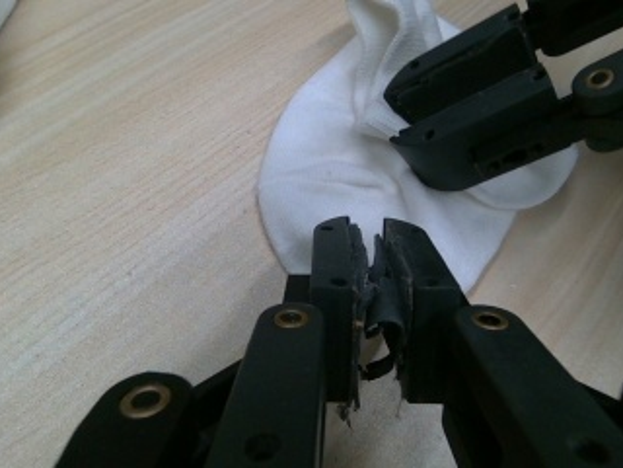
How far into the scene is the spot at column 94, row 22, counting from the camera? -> 151 mm.
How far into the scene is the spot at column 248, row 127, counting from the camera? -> 136 mm.
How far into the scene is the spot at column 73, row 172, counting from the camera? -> 122 mm.
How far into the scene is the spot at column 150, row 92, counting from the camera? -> 139 mm.
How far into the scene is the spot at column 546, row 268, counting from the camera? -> 125 mm.
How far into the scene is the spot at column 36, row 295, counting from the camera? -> 105 mm.
